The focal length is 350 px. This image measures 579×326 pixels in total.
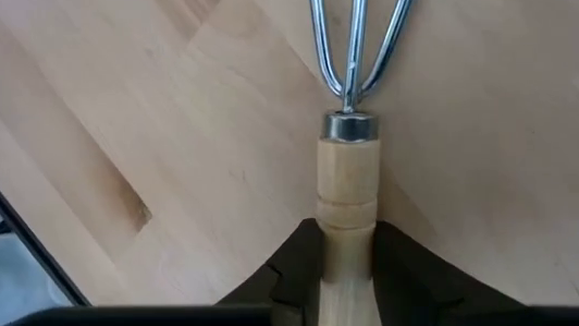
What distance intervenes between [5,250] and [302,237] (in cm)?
19.2

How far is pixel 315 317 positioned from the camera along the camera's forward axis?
0.076m

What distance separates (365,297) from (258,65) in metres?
0.075

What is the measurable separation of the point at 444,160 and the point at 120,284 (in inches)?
6.04

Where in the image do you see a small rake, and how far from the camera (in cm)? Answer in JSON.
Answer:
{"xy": [347, 193], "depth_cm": 9.2}

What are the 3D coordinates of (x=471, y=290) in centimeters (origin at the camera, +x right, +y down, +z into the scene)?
(3.3, 2.3, 6.1)

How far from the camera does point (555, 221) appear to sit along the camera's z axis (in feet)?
0.276

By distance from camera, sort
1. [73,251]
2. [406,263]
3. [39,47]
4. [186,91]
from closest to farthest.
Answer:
[406,263] < [186,91] < [39,47] < [73,251]

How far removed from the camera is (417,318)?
0.214ft

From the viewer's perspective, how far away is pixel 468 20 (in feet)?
0.270

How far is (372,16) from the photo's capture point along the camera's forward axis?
0.298 feet

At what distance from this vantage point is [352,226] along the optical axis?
9.3 centimetres

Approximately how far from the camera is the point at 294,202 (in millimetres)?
115

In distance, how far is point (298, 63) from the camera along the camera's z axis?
0.338 ft

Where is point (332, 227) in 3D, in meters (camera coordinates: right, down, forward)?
(0.012, 0.017, 0.095)

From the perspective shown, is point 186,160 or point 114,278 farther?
point 114,278

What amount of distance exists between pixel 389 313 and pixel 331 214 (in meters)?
0.028

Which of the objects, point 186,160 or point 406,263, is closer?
point 406,263
